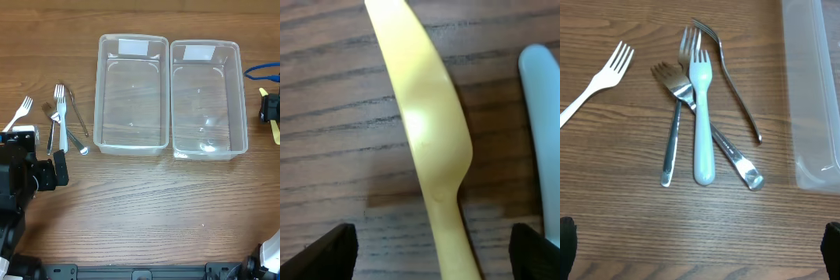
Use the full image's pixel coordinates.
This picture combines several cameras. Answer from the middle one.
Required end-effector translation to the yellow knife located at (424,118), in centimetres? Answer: left by 0.2 cm; up by 3.9 cm; forward by 1.9 cm
